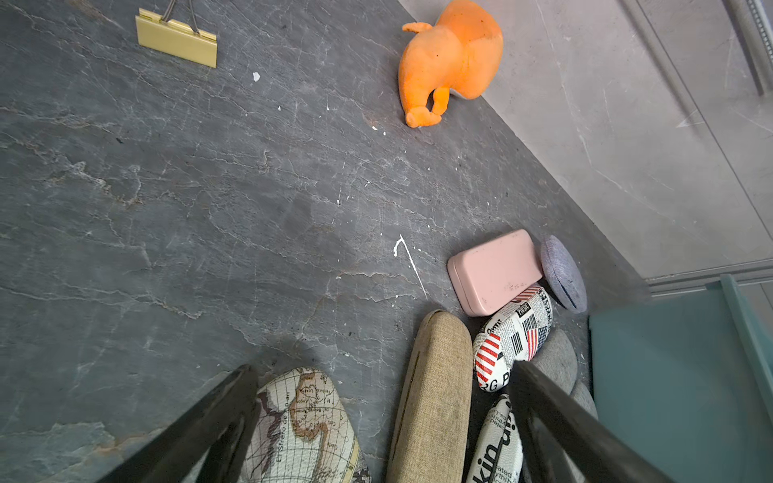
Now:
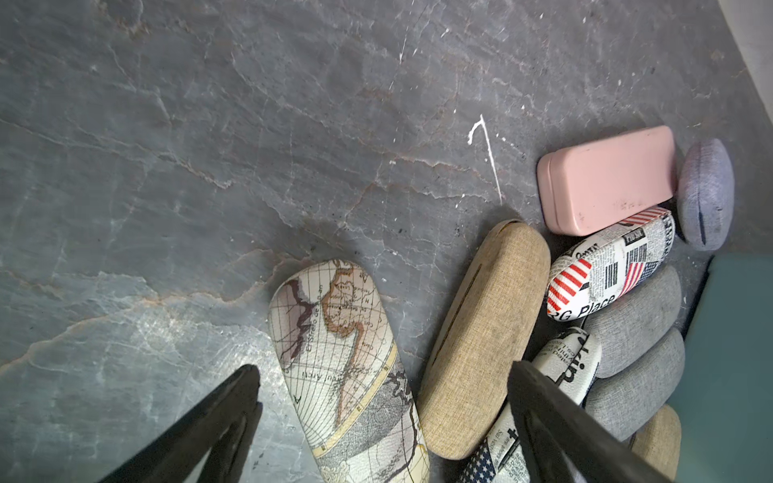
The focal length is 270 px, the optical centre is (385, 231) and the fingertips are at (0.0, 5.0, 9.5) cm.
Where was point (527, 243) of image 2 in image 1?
[449, 327]
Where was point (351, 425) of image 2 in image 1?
out of view
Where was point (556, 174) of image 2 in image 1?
[460, 271]
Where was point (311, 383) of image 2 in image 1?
out of view
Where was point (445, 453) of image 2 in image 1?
out of view
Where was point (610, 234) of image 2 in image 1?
[507, 310]
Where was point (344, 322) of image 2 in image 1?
[310, 425]
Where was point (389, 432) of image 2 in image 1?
out of view
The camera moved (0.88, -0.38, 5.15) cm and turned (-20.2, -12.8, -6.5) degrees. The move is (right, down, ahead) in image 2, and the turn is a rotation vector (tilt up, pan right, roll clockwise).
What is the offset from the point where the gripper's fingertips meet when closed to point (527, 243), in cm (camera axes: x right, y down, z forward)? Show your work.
Same point in image 1: (449, 327)
Lens distortion: small, but non-square pixels can throw off triangulation
Depth ≈ 19.5 cm
Right of the camera = (x - centre x) · depth / focal length = (527 - 385) · 19.5 / 270 = 10.3 cm
Down from the camera = (y - centre y) · depth / focal length = (243 - 231) · 19.5 / 270 = 0.9 cm
Offset = (right, down, depth) - fingertips = (10.3, 0.9, 19.5) - (0.0, 5.0, 9.5) = (10.3, -4.1, 10.0) cm
Between the fingers? no
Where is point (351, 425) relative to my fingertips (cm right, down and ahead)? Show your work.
Same point in image 1: out of view, so can't triangulate
Depth ≈ 14.7 cm
Right of the camera ≈ -1.8 cm
Down from the camera ≈ 9.9 cm
Offset = (right, down, depth) - fingertips = (-1.8, 9.9, 14.7) - (0.0, 5.0, 9.5) = (-1.8, 4.9, 5.2) cm
Between the fingers? no
